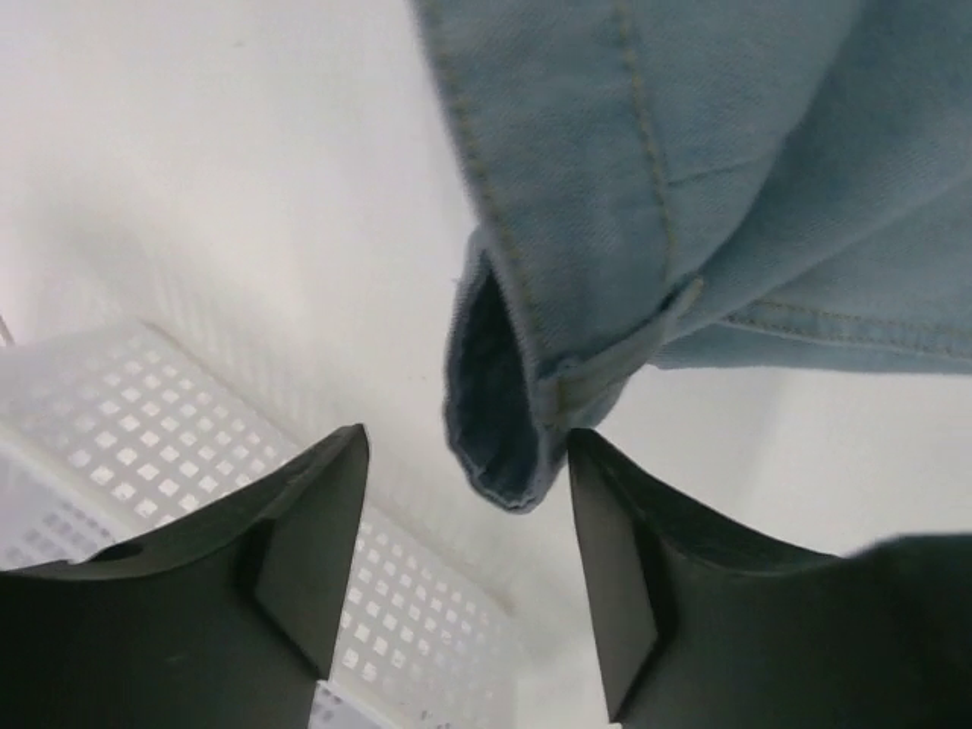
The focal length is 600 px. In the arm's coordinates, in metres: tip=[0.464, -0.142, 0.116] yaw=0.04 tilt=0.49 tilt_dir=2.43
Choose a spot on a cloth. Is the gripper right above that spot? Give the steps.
Cloth: pixel (714, 183)
Going straight down, the gripper lands at: (480, 418)
Gap right in the picture ≈ 0.046 m
Gap up in the picture ≈ 0.054 m
Picture right, in the arm's axes = (cos(yaw), sin(yaw)) = (cos(0.04), sin(0.04)) = (0.999, 0.040)
Picture up, in the arm's axes = (-sin(yaw), cos(yaw)) = (-0.040, 0.999)
Move = gap right · picture right + gap up · picture up = 0.046 · (0.999, 0.040) + 0.054 · (-0.040, 0.999) = (0.044, 0.056) m
New position = tip + move = (0.464, -0.142) + (0.044, 0.056) = (0.508, -0.086) m
Length of the move = √(0.044² + 0.056²) = 0.071 m
Lined up (within 0.02 m)? 0.071 ≥ 0.02, so no
